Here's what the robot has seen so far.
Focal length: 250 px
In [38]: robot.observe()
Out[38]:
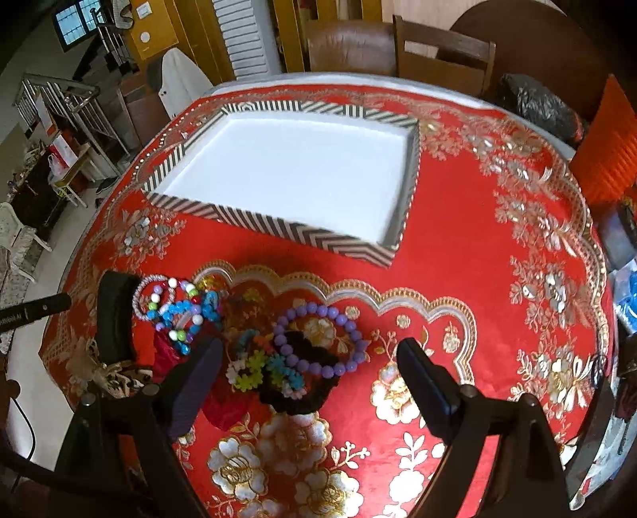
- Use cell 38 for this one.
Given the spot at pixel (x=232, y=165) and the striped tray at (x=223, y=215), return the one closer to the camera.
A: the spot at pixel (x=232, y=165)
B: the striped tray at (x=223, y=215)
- B
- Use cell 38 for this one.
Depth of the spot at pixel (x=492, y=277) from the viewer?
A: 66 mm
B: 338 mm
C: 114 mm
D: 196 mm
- D
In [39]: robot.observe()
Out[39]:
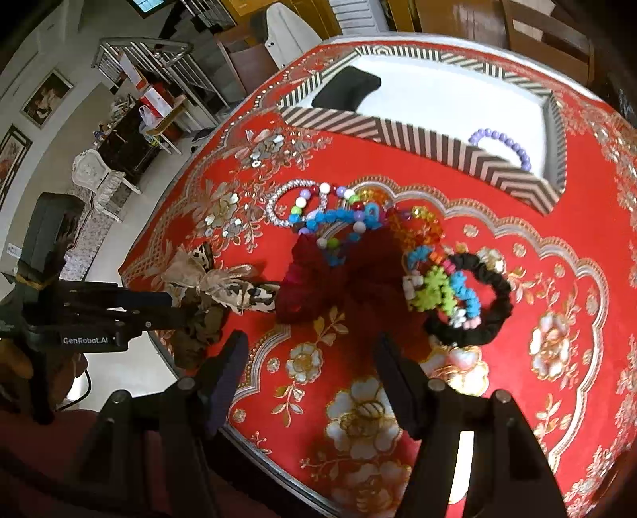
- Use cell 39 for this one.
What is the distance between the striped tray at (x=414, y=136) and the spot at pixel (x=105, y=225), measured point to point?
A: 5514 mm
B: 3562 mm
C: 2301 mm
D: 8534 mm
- B
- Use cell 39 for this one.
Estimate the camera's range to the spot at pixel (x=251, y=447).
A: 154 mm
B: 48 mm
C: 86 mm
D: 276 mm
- A
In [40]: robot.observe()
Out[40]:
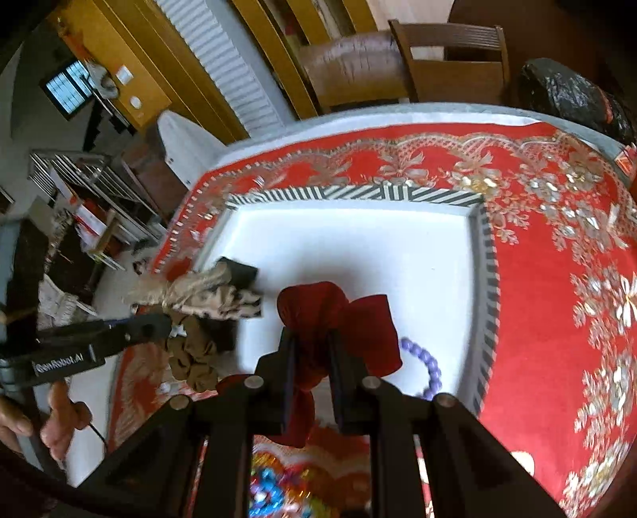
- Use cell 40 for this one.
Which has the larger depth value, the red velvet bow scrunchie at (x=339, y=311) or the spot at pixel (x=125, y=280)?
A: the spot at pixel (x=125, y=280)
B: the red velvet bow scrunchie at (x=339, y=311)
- A
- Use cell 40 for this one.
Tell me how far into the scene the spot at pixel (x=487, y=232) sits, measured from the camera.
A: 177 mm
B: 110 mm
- A
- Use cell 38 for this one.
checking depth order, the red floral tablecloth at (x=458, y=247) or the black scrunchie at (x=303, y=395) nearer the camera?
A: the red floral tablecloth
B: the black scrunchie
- B
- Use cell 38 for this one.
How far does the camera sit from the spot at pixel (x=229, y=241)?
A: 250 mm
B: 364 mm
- A
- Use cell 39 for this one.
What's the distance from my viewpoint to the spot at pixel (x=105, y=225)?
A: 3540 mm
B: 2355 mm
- B
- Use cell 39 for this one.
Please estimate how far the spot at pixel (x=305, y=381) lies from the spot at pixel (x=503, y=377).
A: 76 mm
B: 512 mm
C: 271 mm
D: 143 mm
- D
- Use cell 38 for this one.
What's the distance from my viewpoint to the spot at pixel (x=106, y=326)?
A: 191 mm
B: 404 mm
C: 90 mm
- A
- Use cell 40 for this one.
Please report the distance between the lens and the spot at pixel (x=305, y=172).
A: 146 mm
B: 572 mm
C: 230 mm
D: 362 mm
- D
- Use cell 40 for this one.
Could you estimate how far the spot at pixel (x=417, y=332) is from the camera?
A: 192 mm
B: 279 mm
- A
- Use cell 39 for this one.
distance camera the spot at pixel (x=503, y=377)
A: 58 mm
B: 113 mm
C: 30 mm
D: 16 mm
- B
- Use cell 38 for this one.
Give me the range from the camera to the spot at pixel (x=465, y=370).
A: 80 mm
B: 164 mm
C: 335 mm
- B
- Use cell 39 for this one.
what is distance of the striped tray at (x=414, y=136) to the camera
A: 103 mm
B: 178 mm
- B
